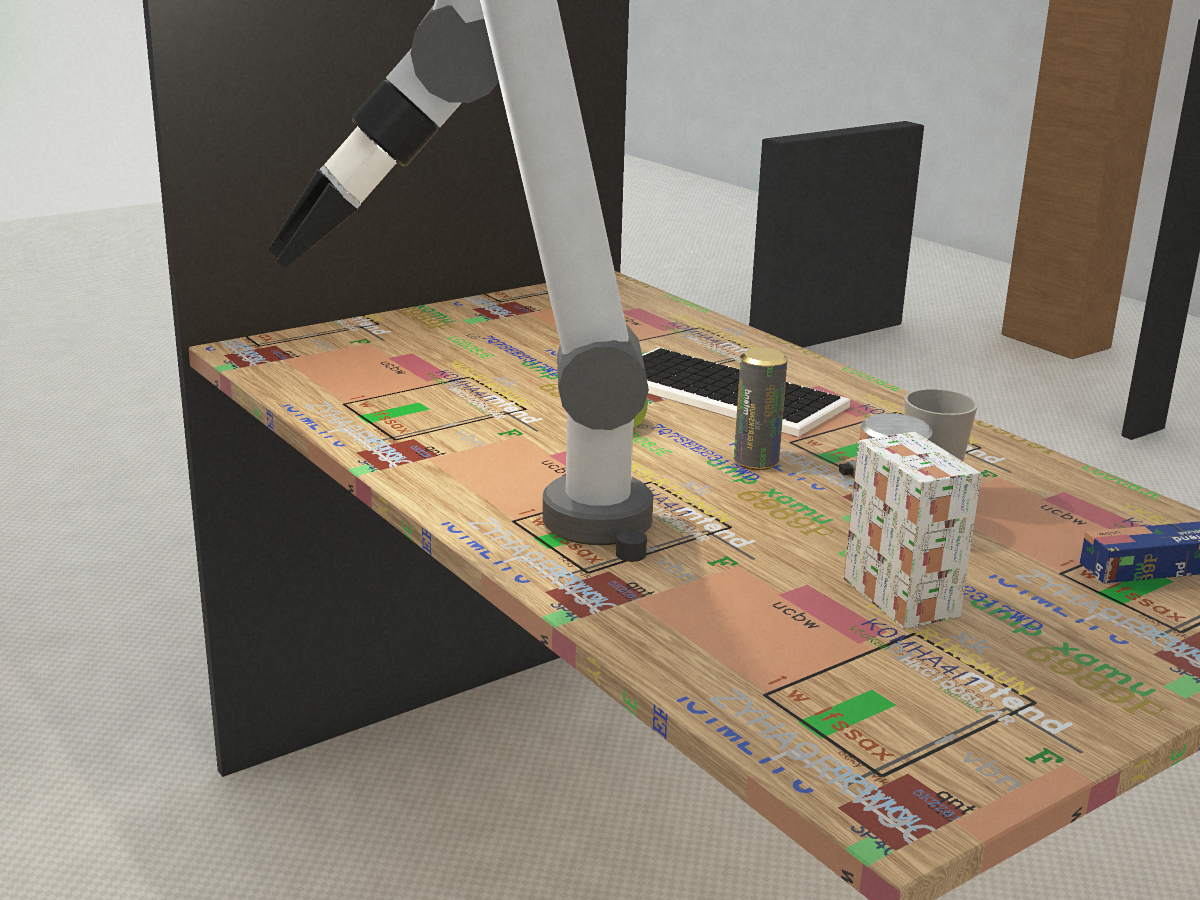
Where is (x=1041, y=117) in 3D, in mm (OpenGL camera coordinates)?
(1279, 963, -4119)

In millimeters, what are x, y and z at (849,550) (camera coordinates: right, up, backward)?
(244, -98, -1388)

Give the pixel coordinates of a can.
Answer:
(760, 408)

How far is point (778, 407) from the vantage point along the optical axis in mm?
1617

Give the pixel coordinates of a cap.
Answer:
(631,545)

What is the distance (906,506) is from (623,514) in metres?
0.303

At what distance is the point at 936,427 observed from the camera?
1518mm

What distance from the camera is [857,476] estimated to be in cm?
135.6

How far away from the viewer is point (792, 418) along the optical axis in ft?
5.738

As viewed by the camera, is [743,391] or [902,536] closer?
[902,536]

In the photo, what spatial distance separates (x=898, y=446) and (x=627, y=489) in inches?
11.54

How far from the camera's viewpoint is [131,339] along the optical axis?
4163mm

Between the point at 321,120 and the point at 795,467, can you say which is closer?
the point at 795,467

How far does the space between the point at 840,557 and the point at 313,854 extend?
105.0 centimetres

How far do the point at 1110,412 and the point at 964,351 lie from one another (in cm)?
55.0

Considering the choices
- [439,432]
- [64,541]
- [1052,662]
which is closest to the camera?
[1052,662]

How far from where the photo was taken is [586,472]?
57.22 inches

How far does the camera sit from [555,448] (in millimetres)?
1687

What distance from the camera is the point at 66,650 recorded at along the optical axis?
102.15 inches
